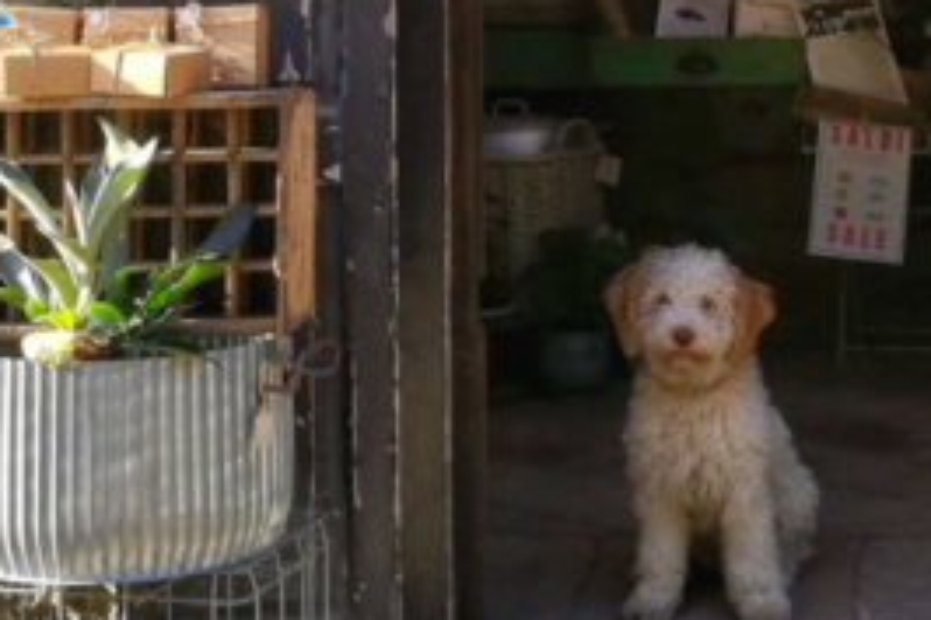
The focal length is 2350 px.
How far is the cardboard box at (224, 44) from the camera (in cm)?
388.5
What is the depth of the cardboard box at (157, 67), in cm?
369.3
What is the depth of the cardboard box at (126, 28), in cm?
386.1
